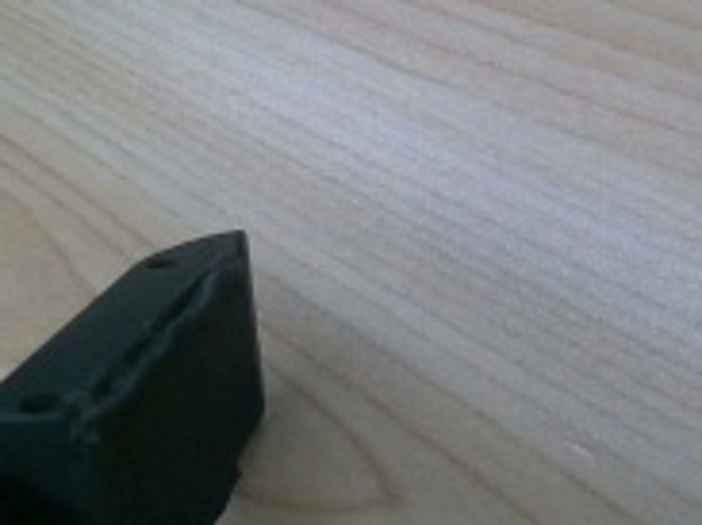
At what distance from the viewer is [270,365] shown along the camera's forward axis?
109 millimetres

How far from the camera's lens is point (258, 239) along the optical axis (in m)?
0.117

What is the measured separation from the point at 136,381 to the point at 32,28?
9.3cm

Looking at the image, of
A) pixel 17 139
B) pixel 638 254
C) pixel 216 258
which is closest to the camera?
pixel 216 258

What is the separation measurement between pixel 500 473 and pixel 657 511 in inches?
0.73

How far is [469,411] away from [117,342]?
4.6cm

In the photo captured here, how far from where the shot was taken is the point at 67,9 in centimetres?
14.2

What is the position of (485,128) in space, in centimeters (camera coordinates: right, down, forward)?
(2.0, -1.9, 11.9)

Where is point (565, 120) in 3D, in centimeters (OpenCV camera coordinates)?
(3.1, -2.1, 11.7)

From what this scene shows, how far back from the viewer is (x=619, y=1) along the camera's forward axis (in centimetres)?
12.5

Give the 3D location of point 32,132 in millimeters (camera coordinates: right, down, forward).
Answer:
(-45, -19, 132)

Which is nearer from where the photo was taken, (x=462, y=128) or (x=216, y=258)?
(x=216, y=258)

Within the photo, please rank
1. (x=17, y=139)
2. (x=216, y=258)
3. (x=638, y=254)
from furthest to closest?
(x=17, y=139) > (x=638, y=254) > (x=216, y=258)

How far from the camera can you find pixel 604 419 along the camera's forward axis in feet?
0.321

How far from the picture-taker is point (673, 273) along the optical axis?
104 mm

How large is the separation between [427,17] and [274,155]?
0.033 meters

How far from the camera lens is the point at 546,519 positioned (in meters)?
0.094

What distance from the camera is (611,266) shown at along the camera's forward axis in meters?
0.106

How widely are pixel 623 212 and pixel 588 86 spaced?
0.022 m

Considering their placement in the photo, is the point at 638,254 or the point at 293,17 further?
the point at 293,17

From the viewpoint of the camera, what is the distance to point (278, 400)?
107 mm

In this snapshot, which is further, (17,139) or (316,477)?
(17,139)

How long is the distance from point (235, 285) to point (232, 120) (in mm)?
47
